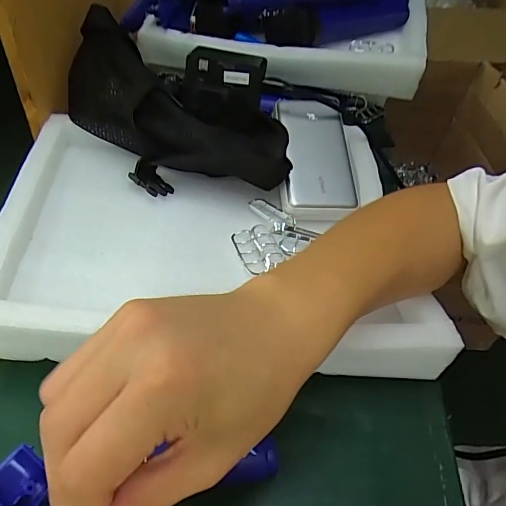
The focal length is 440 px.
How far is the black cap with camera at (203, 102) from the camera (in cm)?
45.3
